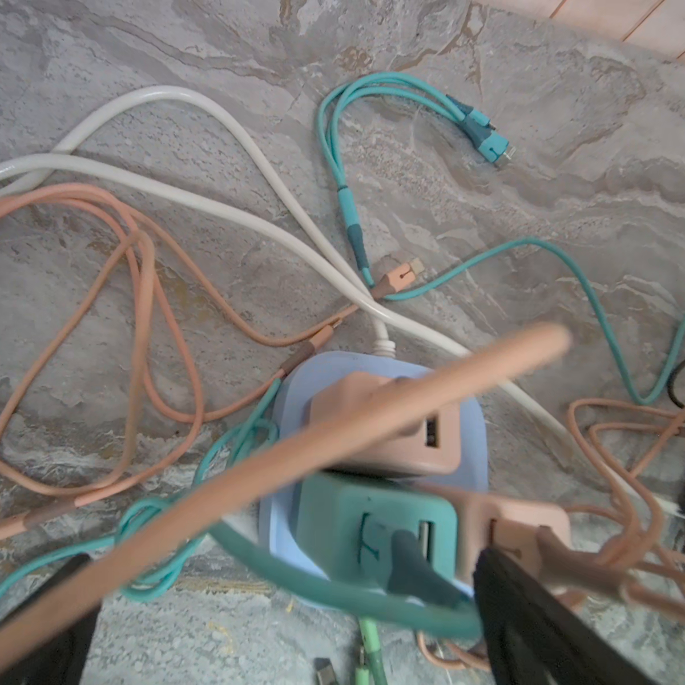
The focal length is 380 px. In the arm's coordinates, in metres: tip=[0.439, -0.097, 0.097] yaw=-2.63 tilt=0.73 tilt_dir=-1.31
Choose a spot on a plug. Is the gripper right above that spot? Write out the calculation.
Plug: pixel (423, 450)
Where the gripper would land: (240, 516)
Offset right in the picture ~ 0.045 m
Offset up in the picture ~ 0.027 m
Picture right, in the arm's axes = (cos(yaw), sin(yaw)) = (cos(-2.63), sin(-2.63)) = (-0.872, -0.490)
Picture up, in the arm's axes = (-sin(yaw), cos(yaw)) = (0.490, -0.872)
Move = offset right * picture right + offset up * picture up = 0.045 * (-0.872, -0.490) + 0.027 * (0.490, -0.872) = (-0.026, -0.046) m
New position = tip + move = (0.439, -0.097) + (-0.026, -0.046) = (0.413, -0.143) m
Length of the move = sqrt((-0.026)**2 + (-0.046)**2) = 0.053 m
Lined up (within 0.02 m)? 0.053 >= 0.02, so no
